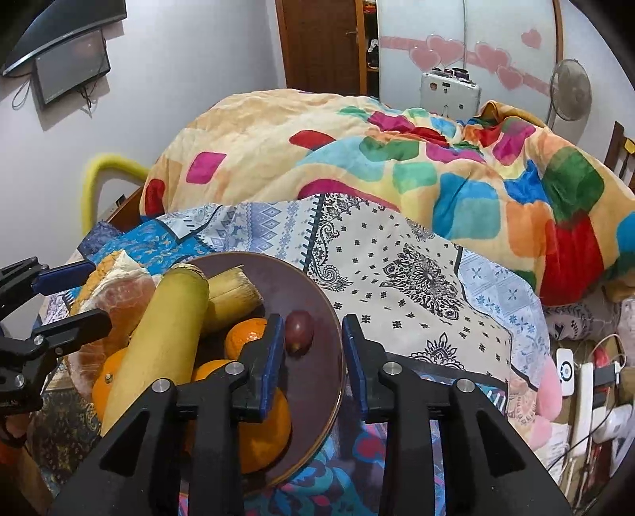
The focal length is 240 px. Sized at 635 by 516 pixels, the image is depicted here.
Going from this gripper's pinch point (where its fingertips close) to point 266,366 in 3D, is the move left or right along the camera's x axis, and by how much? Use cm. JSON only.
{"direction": "left", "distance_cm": 1.7}

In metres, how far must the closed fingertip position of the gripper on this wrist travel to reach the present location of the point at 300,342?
0.02

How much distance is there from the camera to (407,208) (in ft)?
1.08

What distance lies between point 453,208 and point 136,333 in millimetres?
404

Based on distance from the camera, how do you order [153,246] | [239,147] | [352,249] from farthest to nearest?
[239,147]
[153,246]
[352,249]

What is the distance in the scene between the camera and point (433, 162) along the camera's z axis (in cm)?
38.2

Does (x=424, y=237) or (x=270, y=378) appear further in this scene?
(x=424, y=237)

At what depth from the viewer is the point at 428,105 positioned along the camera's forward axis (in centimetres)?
110.9

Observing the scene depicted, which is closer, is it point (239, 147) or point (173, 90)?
point (239, 147)

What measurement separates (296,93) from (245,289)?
83.0cm

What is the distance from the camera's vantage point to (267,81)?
6.354ft

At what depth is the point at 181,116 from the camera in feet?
3.99

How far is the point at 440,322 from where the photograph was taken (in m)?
0.15

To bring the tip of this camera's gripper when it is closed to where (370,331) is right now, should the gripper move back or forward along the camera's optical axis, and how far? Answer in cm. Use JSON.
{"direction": "forward", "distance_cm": 3.1}

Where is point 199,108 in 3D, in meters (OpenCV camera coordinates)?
(-0.773, -1.070, 1.329)

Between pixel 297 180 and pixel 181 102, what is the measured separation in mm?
1478

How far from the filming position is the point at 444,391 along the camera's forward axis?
0.218 ft

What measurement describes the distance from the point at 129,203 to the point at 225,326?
645mm

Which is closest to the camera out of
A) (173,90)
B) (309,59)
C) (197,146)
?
(197,146)

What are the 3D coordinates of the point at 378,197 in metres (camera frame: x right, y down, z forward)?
(0.096, -0.093, 0.326)

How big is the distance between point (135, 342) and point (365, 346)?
4.08 inches

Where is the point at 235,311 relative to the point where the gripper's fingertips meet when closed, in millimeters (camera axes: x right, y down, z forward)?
(-52, -4, 32)

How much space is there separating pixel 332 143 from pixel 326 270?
0.26 meters

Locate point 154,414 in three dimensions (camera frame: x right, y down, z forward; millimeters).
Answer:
(-46, 45, 51)

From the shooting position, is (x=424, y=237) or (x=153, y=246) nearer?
(x=424, y=237)

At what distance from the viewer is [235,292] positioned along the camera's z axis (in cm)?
16.1

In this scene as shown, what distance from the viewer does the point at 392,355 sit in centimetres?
14.5
